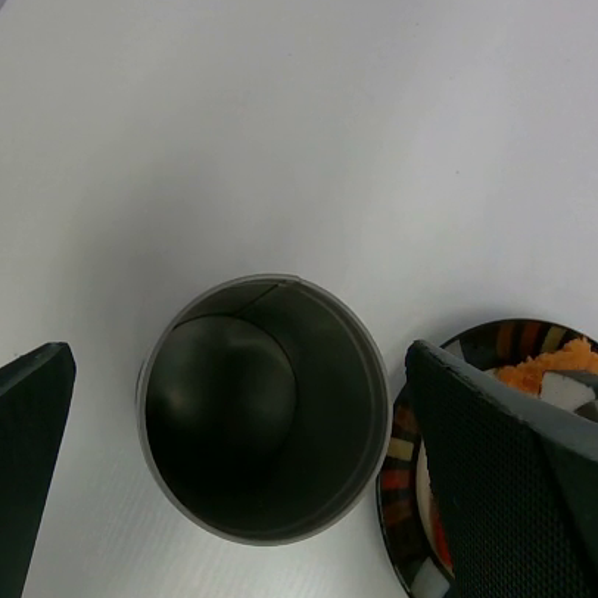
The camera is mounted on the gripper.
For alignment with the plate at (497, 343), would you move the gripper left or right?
Right.

